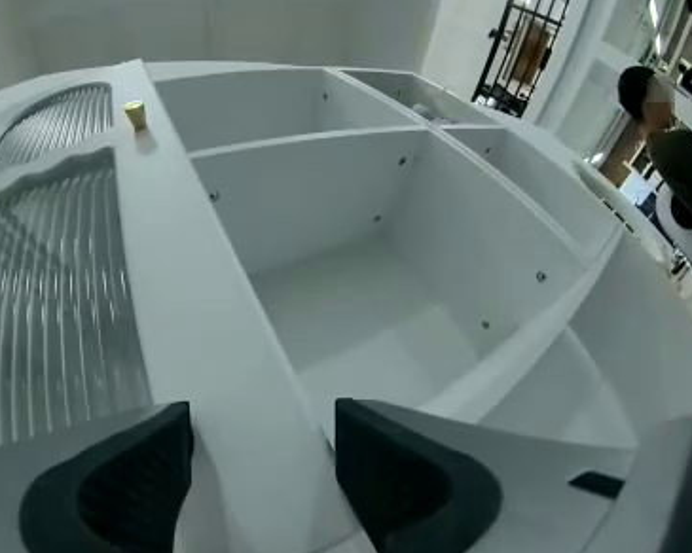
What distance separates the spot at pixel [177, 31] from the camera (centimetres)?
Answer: 302.9
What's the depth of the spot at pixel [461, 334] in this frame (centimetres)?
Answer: 53.6
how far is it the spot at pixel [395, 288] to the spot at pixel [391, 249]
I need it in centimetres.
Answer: 10.2
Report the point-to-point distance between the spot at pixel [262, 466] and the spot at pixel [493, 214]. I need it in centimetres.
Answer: 45.8
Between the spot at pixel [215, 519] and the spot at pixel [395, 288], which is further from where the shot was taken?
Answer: spot at pixel [395, 288]
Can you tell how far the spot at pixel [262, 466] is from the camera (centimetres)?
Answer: 9.6
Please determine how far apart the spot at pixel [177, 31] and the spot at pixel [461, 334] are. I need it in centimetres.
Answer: 534.1
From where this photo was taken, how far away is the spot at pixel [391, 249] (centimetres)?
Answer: 62.1
